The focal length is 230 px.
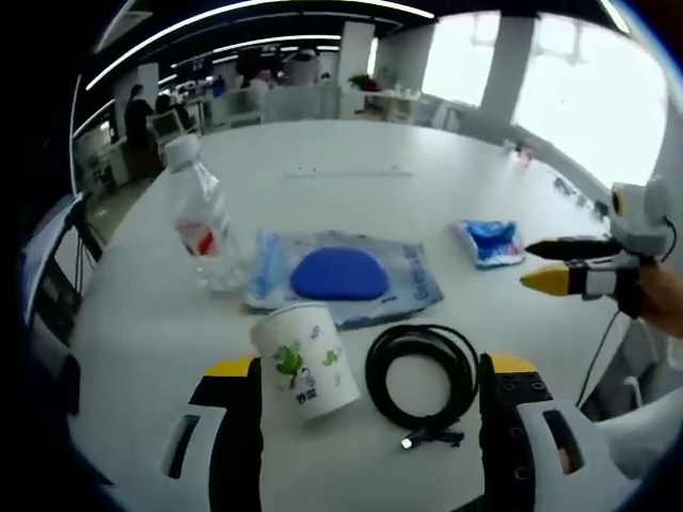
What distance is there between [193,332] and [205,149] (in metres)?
0.712

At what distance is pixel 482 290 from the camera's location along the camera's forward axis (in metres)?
0.282

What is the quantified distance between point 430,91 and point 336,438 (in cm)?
440.8

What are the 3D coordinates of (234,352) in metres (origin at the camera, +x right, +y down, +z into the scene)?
(-0.130, 0.091, 0.189)

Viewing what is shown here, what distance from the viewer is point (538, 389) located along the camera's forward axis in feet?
0.202

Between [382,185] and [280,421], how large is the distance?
43.5 centimetres

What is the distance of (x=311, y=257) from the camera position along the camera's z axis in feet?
0.889

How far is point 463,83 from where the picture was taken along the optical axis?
230.8cm

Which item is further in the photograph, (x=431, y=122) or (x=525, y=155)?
(x=431, y=122)

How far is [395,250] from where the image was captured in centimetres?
29.8

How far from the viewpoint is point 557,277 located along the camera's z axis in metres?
0.141

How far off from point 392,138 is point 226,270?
28.50 inches

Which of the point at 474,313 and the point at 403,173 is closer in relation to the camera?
the point at 474,313

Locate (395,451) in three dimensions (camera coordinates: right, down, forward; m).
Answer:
(0.028, 0.164, 0.144)

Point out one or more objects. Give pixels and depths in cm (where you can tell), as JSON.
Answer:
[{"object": "white table", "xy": [353, 149], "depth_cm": 58.5}, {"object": "clear water bottle", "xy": [205, 224]}, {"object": "blue tissue pack", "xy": [490, 241], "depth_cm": 33.1}, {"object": "chair", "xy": [48, 288]}, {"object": "white paper cup", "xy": [307, 361], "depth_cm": 14.3}, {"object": "thin strip", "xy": [346, 170], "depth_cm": 48.2}]

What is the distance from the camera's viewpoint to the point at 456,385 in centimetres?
18.5

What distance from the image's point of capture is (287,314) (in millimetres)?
160
